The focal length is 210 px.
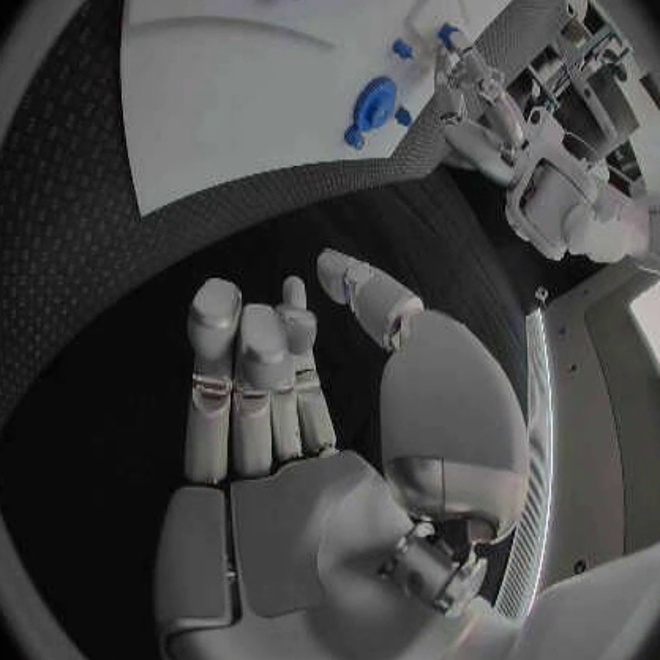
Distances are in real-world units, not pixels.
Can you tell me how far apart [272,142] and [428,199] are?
1809 millimetres

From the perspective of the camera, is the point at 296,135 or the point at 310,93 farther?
the point at 296,135

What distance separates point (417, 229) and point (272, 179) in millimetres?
1378

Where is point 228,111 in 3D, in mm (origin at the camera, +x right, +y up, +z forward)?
(-73, 124, 110)

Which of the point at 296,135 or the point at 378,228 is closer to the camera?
the point at 296,135

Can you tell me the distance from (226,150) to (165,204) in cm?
6.0

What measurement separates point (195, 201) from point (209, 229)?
0.140ft

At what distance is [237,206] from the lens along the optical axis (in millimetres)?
202

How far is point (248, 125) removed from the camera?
132 mm

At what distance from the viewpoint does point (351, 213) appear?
1039 millimetres

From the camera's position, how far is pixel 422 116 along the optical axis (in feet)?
0.94

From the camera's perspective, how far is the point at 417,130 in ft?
1.06

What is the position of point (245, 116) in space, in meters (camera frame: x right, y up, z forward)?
(-0.065, 0.130, 0.123)

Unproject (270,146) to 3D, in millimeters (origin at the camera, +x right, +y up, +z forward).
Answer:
(-56, 137, 166)

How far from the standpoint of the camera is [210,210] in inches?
7.00

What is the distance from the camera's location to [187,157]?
0.376ft

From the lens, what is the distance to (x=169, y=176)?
115 millimetres

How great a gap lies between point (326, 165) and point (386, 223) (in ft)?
3.38

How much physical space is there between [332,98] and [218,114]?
11.3cm

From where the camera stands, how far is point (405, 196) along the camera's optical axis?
4.485 feet

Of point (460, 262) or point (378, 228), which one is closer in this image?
point (378, 228)

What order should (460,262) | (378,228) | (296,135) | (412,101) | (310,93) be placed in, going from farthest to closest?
(460,262) → (378,228) → (412,101) → (296,135) → (310,93)

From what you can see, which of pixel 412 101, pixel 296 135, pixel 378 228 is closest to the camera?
pixel 296 135
